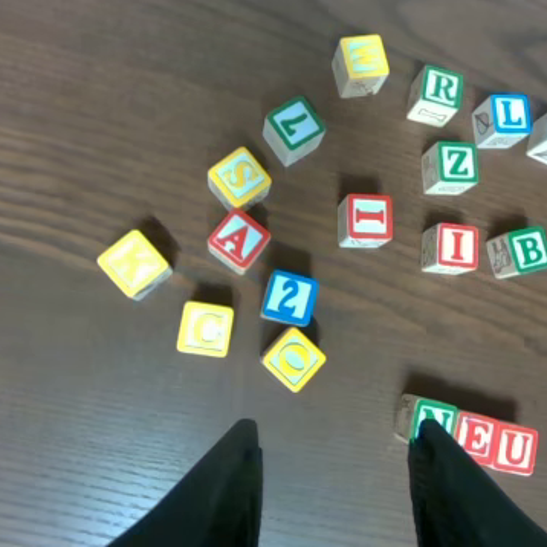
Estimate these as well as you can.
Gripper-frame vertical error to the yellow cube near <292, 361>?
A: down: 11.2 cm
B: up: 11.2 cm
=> A
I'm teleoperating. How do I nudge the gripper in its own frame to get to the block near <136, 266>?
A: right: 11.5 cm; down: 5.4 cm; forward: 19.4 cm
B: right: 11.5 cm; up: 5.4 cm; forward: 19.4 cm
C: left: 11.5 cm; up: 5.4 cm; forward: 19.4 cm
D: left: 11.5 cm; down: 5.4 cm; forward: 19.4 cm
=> D
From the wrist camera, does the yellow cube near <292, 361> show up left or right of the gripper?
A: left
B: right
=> A
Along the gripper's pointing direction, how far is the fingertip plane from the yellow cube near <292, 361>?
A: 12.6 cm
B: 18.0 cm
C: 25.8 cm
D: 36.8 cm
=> B
